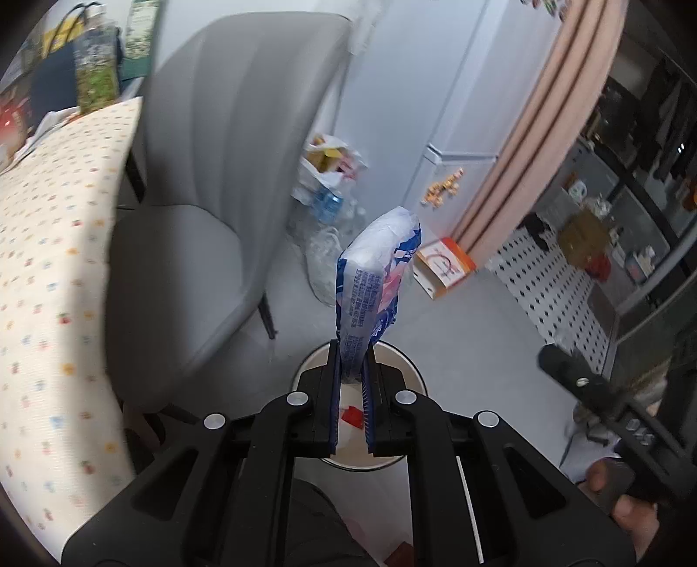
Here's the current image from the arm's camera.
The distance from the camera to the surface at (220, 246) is 504 millimetres.
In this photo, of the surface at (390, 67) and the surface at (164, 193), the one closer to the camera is the surface at (164, 193).
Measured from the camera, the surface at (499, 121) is 701 millimetres away.
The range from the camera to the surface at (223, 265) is 480 millimetres.
